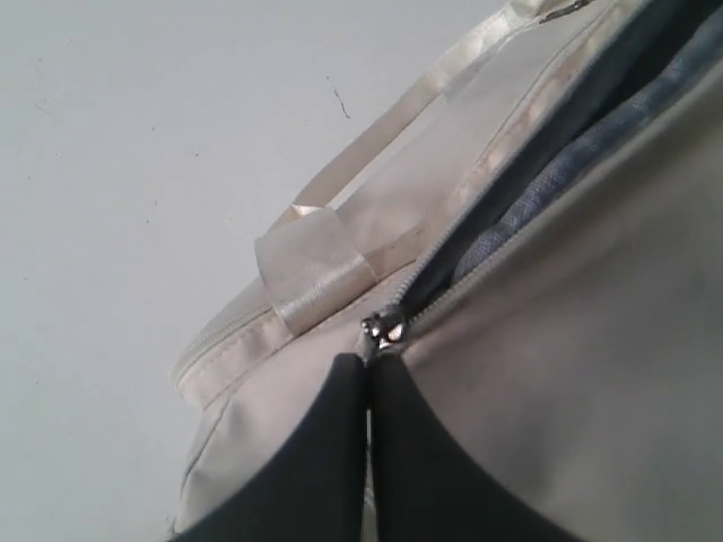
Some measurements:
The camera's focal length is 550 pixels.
* **which farther the spot at <45, 399> vs the spot at <86, 71>:** the spot at <86, 71>
* **est. distance the spot at <168, 111> to the spot at <45, 399>:** 24.6 cm
* **the spot at <168, 111> or the spot at <22, 451> farther away:** the spot at <168, 111>
* **straight-line distance the spot at <339, 132> to the spot at <290, 93>:** 5.8 cm
* **sensor-to-spot at <339, 132> distance:** 44.3 cm
* **the spot at <318, 186> z-depth:** 43.3 cm
